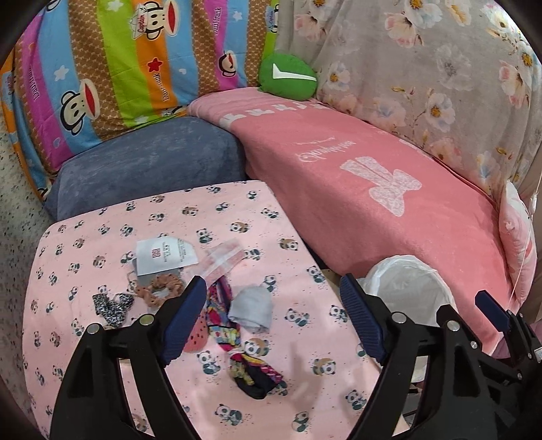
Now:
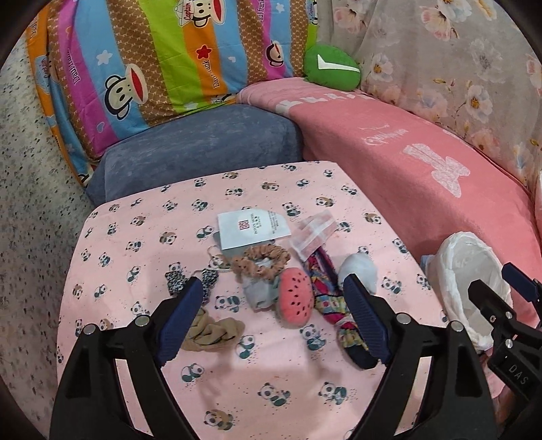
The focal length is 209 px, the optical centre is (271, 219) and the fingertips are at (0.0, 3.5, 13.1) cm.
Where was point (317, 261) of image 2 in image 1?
[217, 291]
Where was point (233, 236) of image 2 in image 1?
[147, 263]
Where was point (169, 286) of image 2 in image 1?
[95, 307]
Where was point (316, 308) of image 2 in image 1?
[212, 336]
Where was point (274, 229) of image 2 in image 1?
[182, 258]
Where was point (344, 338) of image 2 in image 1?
[232, 368]
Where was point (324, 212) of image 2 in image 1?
[232, 239]
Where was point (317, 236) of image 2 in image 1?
[219, 266]
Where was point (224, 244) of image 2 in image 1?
[139, 271]
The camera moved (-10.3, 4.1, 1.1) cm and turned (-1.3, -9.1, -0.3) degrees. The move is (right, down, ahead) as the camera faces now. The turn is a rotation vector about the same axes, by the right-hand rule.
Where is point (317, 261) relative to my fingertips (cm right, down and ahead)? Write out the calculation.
In image 1: (217, 291)
Lens distortion: too large to triangulate
Depth ≈ 29.8 cm
Right of the camera ≈ 6.8 cm
Down from the camera ≈ 6.1 cm
From the fingertips = (right, down, depth) - fingertips = (6.8, 6.1, 29.8) - (0.0, 3.5, 13.1) = (6.8, 2.6, 16.7) cm
Would the fingertips close on that exact spot? no
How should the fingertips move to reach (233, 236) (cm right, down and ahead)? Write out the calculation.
In image 1: (147, 263)
Lens distortion: too large to triangulate
Depth ≈ 32.8 cm
Right of the camera = (x - centre x) * depth / focal length = (233 - 271) * 32.8 / 209 = -6.0 cm
Down from the camera = (y - centre y) * depth / focal length = (236 - 219) * 32.8 / 209 = 2.7 cm
From the fingertips = (right, down, depth) - fingertips = (-6.0, 2.7, 32.8) - (0.0, 3.5, 13.1) = (-6.0, -0.8, 19.7) cm
Would the fingertips close on that exact spot? no
